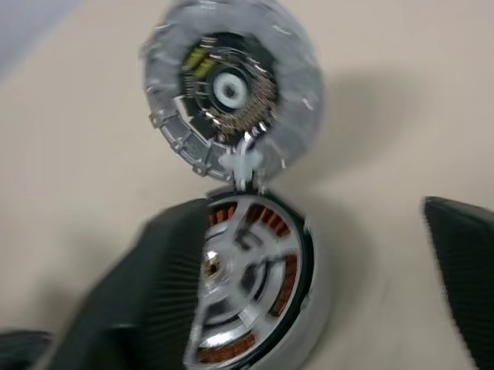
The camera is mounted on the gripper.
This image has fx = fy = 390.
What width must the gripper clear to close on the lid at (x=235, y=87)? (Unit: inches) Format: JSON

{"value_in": 3.4}

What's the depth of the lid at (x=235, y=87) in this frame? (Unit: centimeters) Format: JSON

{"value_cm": 18.0}

